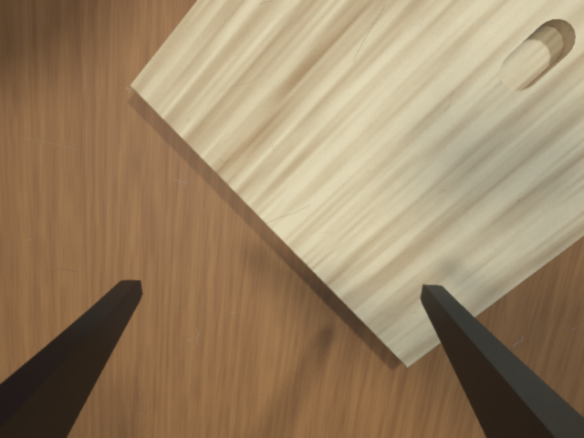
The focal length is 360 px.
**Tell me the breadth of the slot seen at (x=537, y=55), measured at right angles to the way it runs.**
1.3 cm

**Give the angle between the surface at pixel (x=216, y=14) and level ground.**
0 deg

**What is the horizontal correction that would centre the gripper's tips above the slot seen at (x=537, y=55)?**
10.4 cm

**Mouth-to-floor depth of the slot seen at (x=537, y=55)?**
0.7 cm

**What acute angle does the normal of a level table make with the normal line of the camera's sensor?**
13 deg

